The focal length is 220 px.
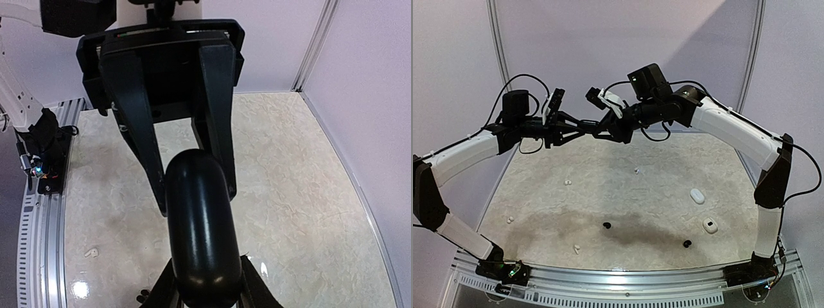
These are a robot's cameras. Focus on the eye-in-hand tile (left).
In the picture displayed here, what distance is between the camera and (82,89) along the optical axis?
1.889 ft

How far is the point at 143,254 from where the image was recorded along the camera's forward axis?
1.212 feet

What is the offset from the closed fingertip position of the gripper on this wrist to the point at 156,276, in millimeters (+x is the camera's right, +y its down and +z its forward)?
(-92, 172, 254)

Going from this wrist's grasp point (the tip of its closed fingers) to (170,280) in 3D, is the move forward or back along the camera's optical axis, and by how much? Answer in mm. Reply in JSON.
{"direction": "back", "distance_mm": 21}

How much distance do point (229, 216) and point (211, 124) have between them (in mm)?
44

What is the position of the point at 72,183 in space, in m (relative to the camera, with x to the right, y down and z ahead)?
(-0.306, 0.070, 0.432)

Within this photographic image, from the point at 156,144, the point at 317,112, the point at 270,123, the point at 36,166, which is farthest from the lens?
the point at 317,112

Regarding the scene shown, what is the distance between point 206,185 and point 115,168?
0.44 m

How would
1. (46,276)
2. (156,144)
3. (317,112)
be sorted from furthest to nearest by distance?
(317,112), (46,276), (156,144)

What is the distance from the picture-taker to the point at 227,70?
10.3 centimetres

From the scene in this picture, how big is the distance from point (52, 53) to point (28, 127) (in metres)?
0.27

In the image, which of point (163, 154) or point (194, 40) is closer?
point (194, 40)

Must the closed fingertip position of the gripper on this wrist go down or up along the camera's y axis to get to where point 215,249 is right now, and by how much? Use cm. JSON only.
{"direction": "up", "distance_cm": 2.3}

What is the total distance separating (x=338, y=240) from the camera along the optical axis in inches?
15.95

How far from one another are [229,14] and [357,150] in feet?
1.64

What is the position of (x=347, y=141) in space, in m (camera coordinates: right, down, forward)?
(0.407, -0.034, 0.545)

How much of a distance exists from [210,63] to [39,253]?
490mm

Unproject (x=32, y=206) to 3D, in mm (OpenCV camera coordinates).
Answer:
(-400, 124, 385)

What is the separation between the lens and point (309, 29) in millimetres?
545

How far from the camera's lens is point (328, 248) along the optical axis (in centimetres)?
39.5

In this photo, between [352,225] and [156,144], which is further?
[352,225]

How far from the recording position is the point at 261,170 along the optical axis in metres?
0.50

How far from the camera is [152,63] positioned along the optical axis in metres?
0.11

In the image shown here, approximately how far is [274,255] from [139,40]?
0.42 meters

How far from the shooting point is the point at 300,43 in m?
0.58

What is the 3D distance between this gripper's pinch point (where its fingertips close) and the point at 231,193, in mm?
36

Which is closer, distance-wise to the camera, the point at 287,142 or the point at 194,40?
the point at 194,40
